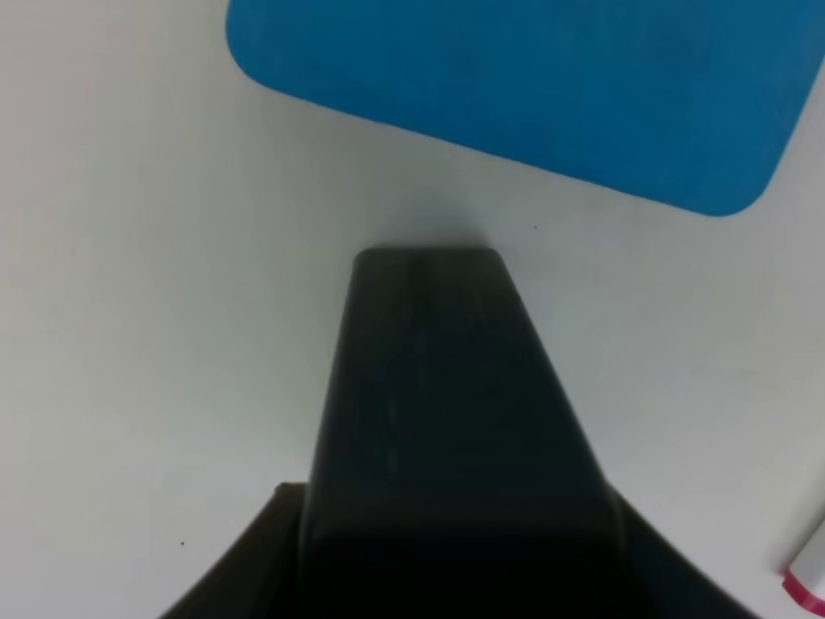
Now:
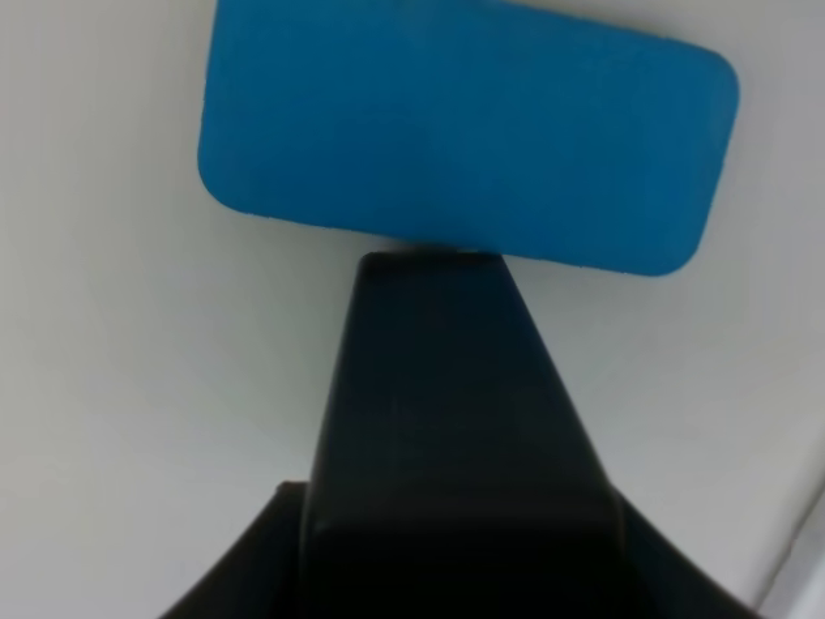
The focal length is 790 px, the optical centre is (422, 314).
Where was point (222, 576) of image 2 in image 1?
on the gripper
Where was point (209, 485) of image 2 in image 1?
[227, 391]
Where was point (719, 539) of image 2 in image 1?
[771, 494]
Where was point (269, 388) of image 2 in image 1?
[300, 291]
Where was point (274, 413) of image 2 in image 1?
[303, 319]
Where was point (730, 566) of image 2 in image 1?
[778, 522]
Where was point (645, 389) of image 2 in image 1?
[715, 327]
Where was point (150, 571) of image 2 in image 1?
[158, 478]
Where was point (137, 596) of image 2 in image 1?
[143, 502]
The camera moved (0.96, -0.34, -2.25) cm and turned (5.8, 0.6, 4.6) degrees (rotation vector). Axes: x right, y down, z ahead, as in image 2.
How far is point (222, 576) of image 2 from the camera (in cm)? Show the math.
Same point in image 1: it moves with the camera, so can't triangulate
Estimated depth ≈ 9.1 cm
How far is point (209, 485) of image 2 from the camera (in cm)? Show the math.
Same point in image 1: (227, 391)
Lens distortion: small
Corrected for the turn = (227, 391) rotated by (-5.8, -0.6, -4.6) degrees = (225, 489)
Parallax in x = 225 - 209 = 16 px
Pixels from centre = 225 - 422 = -197 px
Depth = (focal length · move right - pixels from centre · move ahead) / parallax = (790 · 0.96 - (-197) · (-2.25)) / 16 = (758.4 - 443.25) / 16 = 315.15 / 16 = 19.7 cm
